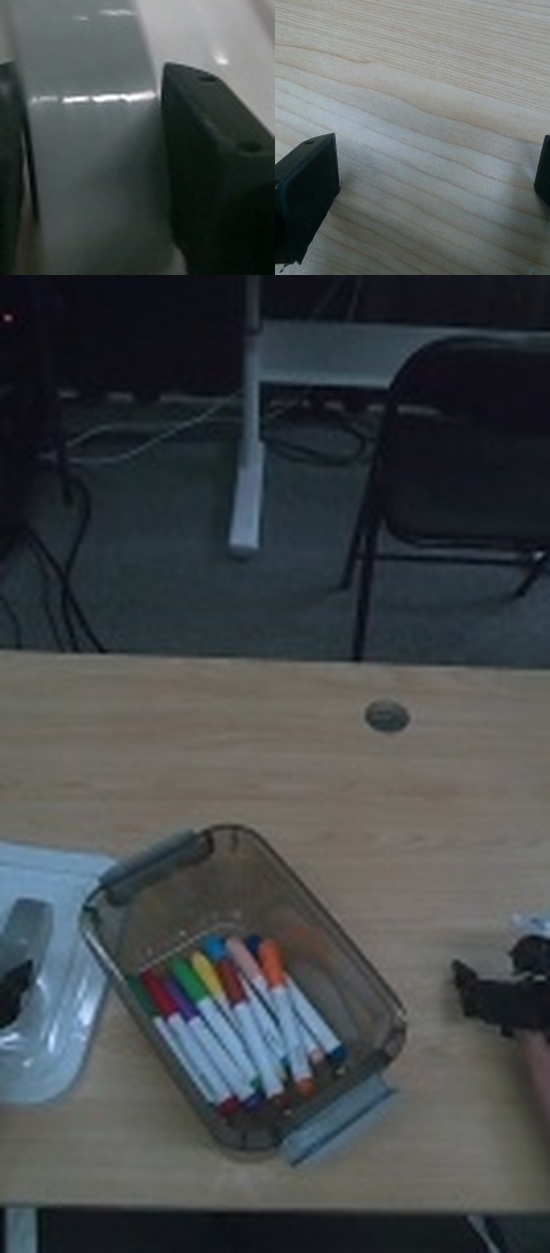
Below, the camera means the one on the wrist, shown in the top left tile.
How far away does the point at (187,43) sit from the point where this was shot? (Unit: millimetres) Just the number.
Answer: 152
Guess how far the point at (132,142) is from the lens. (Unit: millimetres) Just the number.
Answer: 92
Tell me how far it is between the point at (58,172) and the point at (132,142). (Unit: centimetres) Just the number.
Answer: 1.4
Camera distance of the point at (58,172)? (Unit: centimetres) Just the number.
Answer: 8.8
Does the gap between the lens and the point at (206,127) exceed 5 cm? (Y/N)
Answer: Y
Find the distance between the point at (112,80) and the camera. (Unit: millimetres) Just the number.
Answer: 93
